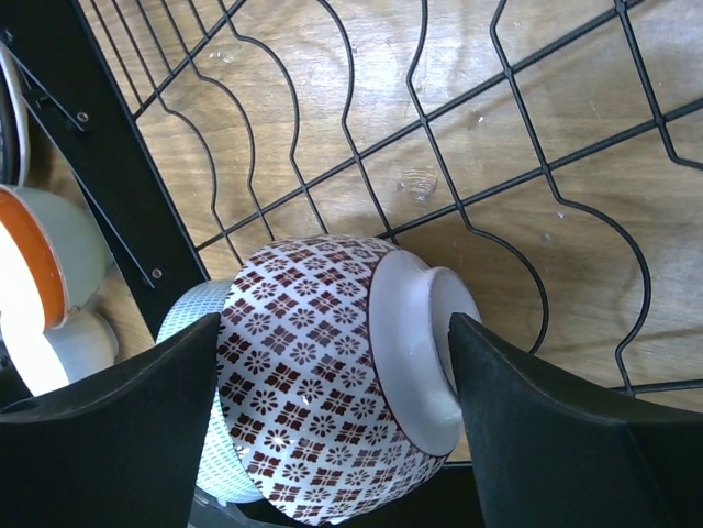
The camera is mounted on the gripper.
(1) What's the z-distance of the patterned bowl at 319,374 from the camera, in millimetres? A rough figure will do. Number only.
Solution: 128
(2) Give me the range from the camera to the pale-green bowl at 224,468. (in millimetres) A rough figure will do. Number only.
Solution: 170
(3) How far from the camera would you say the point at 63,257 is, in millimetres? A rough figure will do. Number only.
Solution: 308
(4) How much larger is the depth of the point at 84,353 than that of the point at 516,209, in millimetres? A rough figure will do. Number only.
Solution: 197
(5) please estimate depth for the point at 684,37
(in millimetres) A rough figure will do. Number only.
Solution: 140
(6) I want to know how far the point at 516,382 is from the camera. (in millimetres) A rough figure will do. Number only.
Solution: 86
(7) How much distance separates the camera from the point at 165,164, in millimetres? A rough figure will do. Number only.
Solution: 303
